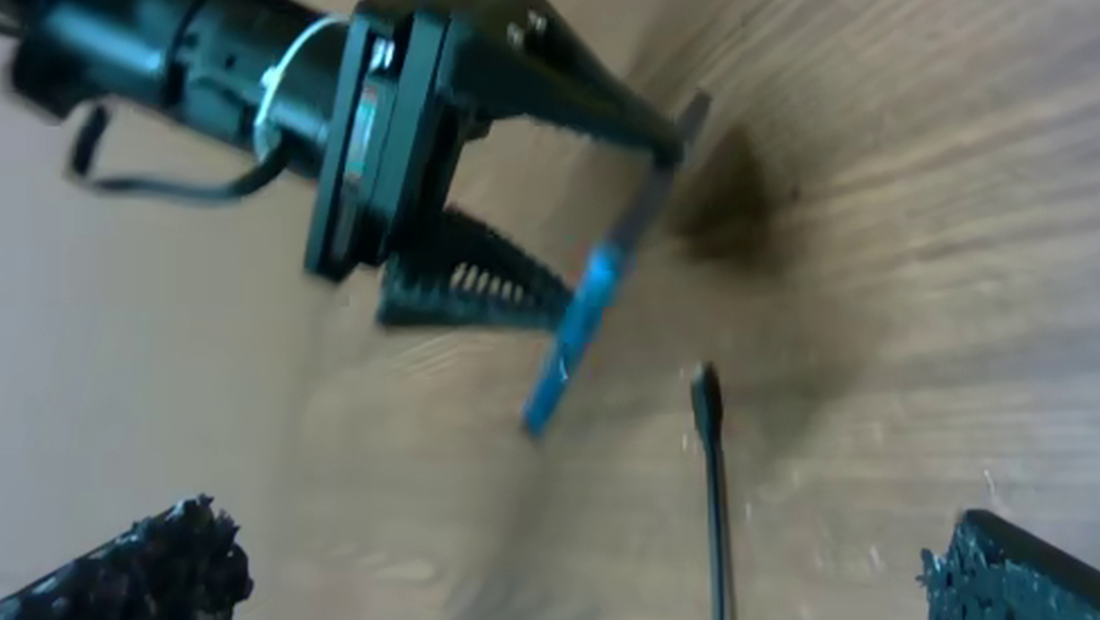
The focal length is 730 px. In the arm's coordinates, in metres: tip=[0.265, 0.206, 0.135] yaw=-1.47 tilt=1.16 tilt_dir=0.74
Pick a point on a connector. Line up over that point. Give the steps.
Connector: at (704, 397)
Going straight down, the gripper lands at: (1096, 565)
Offset right in the image ≈ -0.130 m
Offset up in the image ≈ 0.066 m
Image right, in the arm's axes = (cos(yaw), sin(yaw)) = (cos(-1.47), sin(-1.47)) = (0.101, -0.995)
Image up, in the arm's axes = (-sin(yaw), cos(yaw)) = (0.995, 0.101)
Move = offset right × image right + offset up × image up = -0.130 × (0.101, -0.995) + 0.066 × (0.995, 0.101) = (0.053, 0.136) m
Target = tip + move = (0.265, 0.206) + (0.053, 0.136) = (0.318, 0.342) m
Length of the move = √(0.053² + 0.136²) = 0.146 m
Lined up already (within 0.02 m)? 0.146 ≥ 0.02, so no
